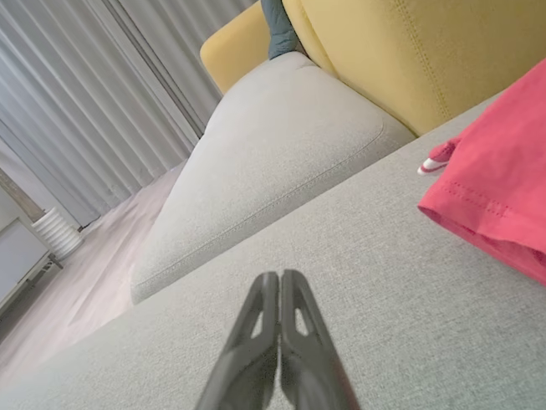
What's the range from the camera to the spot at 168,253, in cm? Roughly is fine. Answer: Approximately 70 centimeters.
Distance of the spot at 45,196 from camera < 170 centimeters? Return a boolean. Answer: False
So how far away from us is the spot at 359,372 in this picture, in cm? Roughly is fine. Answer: Approximately 21 centimeters.
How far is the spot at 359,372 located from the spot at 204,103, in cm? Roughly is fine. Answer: Approximately 375 centimeters.
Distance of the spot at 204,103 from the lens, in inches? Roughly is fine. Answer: Approximately 148 inches.
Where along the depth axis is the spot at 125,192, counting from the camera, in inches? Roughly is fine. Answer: Approximately 160 inches.
